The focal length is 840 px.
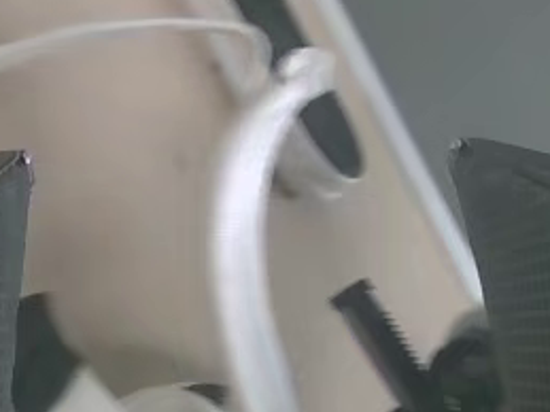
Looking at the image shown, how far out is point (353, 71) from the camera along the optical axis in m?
0.641

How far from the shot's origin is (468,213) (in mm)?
105

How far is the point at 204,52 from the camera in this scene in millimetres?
377

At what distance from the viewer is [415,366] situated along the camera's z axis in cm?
27.8

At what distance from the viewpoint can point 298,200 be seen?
413 mm

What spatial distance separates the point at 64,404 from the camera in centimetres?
13.2
